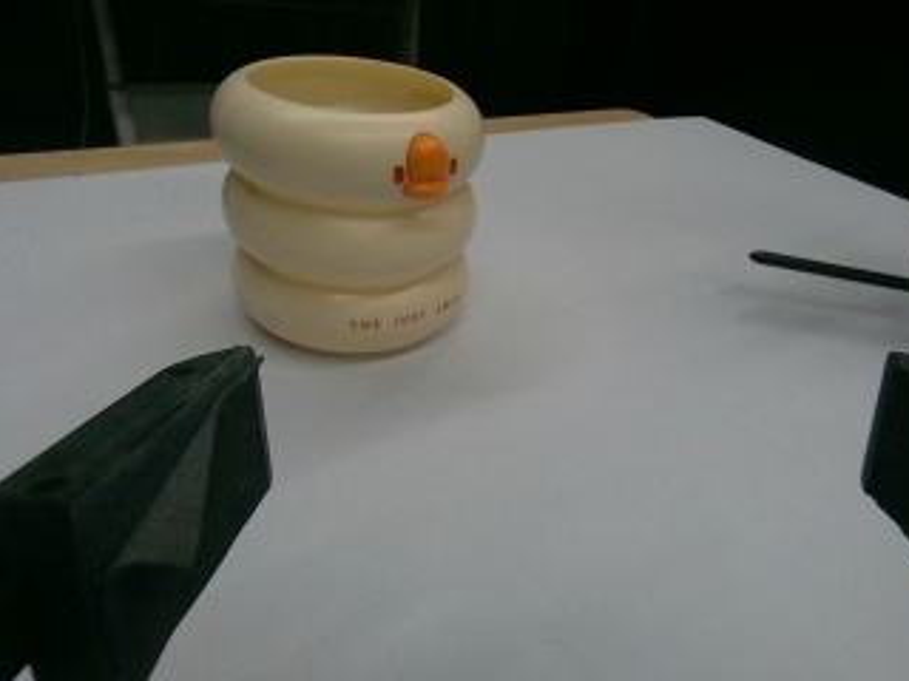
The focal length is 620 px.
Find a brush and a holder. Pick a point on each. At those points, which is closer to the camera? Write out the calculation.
Brush: pixel (839, 270), depth ≈ 33.6 cm
Holder: pixel (347, 208), depth ≈ 21.6 cm
Comparison: 21.6 < 33.6
Closer: holder
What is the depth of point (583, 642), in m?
0.17
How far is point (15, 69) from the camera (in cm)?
133.1
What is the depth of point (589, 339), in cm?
29.6
